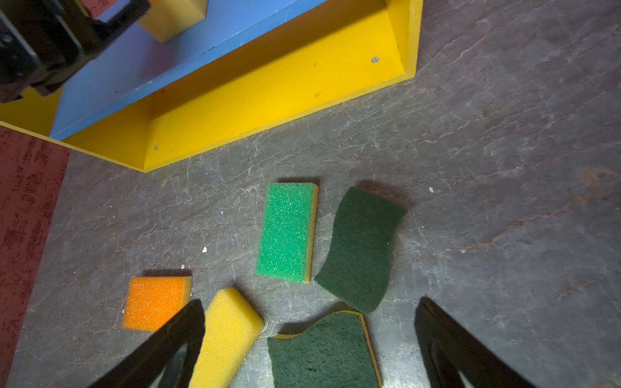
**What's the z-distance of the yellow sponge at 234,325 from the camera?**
Roughly 10.3 in from the viewpoint.

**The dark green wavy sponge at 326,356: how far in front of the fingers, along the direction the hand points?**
2.5 in along the approach axis.

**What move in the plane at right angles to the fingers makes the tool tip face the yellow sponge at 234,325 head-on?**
Move 3.4 in left and 6.6 in down.

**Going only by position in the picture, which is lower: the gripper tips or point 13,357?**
Point 13,357 is lower in the picture.

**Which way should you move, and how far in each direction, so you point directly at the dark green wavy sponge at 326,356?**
The move is 0.9 in right and 6.0 in down.

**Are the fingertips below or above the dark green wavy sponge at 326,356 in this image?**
In the image, the fingertips are above the dark green wavy sponge at 326,356.

